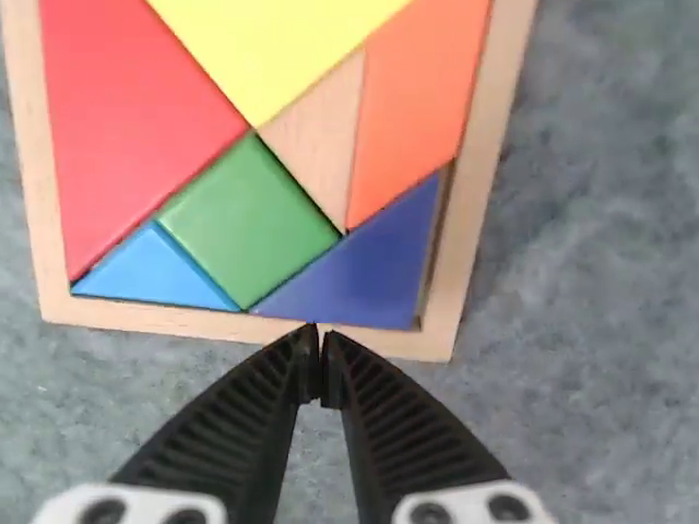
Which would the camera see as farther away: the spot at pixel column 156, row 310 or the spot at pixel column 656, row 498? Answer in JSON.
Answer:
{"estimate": "spot at pixel column 656, row 498"}
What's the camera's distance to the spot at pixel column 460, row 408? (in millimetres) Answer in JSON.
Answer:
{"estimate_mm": 164}
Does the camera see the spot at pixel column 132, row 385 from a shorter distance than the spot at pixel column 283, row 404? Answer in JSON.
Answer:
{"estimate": false}
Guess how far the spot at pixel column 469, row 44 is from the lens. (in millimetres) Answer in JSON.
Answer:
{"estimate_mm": 118}
